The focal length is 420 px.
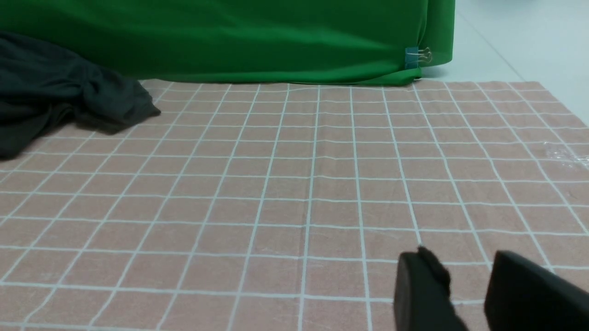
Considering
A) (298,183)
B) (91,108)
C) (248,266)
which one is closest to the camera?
(248,266)

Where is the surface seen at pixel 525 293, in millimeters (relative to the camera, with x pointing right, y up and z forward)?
(51, -28, 97)

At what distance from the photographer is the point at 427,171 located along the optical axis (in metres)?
0.44

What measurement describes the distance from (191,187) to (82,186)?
0.12 m

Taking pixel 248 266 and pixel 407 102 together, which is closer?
pixel 248 266

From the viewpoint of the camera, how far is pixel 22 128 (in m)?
0.53

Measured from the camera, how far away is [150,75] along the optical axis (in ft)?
2.27

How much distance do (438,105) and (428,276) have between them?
20.60 inches

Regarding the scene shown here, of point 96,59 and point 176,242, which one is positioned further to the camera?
point 96,59

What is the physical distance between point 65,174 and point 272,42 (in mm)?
344

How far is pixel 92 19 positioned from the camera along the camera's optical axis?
0.64 meters

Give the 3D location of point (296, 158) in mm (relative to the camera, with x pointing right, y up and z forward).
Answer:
(-7, 16, 478)

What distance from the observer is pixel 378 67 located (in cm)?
63.8

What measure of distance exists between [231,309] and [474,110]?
0.42m

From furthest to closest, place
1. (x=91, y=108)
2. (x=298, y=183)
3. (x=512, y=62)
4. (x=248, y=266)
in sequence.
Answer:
(x=512, y=62) → (x=91, y=108) → (x=298, y=183) → (x=248, y=266)

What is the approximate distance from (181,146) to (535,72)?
1.795ft

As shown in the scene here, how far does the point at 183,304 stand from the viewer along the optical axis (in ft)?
1.03

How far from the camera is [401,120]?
0.54 m

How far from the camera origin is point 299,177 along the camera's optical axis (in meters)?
0.45

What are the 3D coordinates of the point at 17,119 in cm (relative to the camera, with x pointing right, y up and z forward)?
(-36.6, 6.9, 53.7)

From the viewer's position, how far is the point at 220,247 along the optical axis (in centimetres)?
36.3

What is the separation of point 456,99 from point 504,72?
0.445 ft

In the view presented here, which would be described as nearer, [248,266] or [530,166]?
[248,266]
